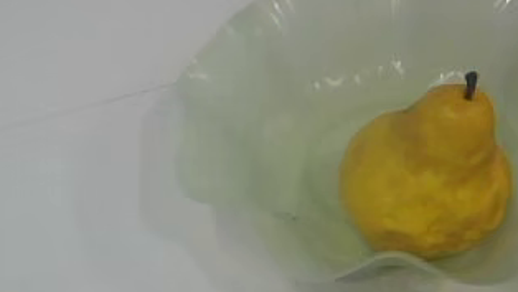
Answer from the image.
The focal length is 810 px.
For a 0.16 m opening, is the pear narrow enough? Yes
Given the pear and the pale green plate, return the one closer to the camera. The pear
Distance between the pear at (428,172) and the pale green plate at (261,106) please About 0.127 m
